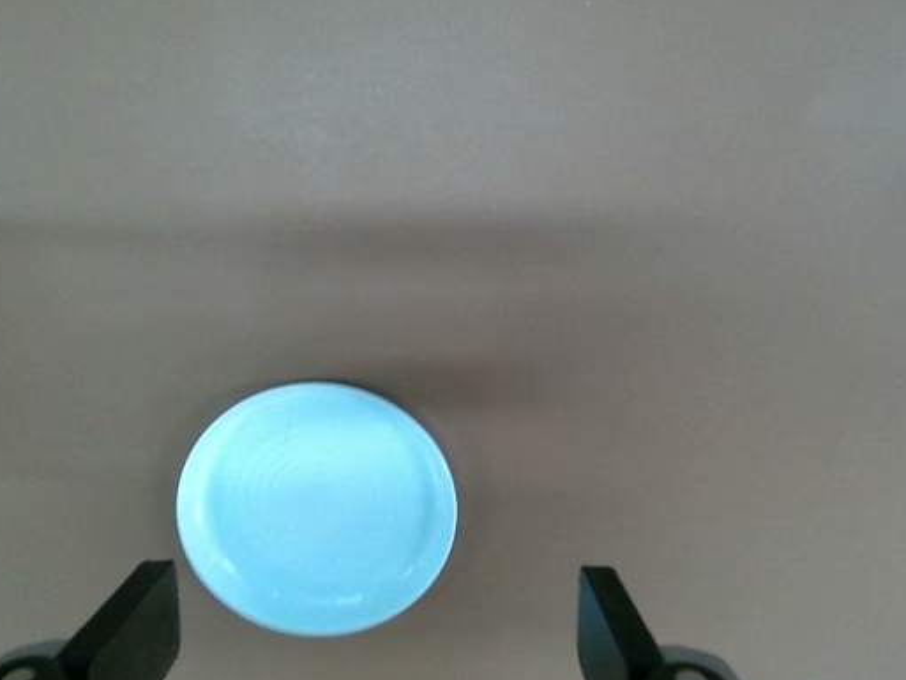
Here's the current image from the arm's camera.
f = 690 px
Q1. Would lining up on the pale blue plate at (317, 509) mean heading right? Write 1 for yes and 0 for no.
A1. 0

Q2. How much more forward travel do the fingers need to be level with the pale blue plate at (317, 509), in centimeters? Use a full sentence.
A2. Depth-wise, along the approach, the pale blue plate at (317, 509) lies in front of the fingers by 28.9 centimeters.

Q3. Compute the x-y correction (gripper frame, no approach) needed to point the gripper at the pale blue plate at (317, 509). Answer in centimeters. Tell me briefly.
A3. Go 6.3 centimeters left and 9.2 centimeters down.

